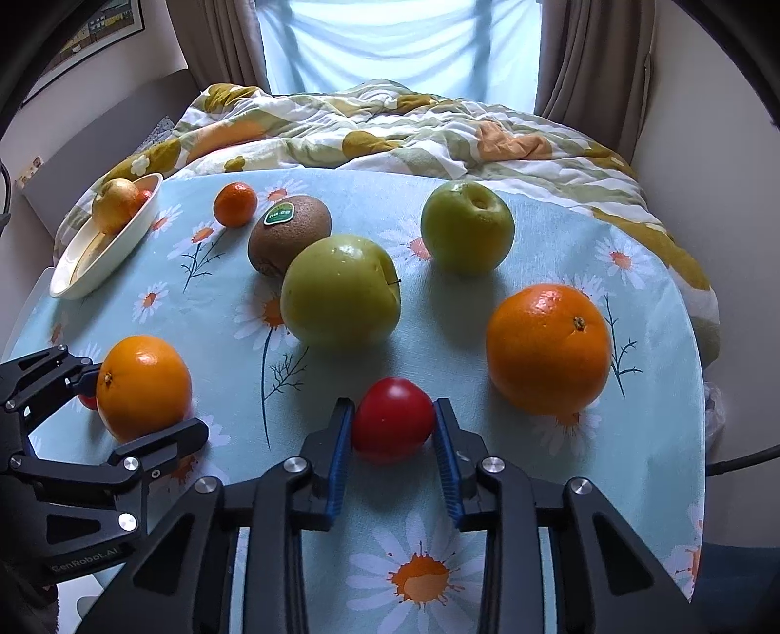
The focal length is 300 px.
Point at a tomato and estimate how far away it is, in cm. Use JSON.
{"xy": [393, 420], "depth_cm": 10.6}
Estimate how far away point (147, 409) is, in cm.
9.8
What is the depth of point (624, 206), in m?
0.440
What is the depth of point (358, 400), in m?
0.136
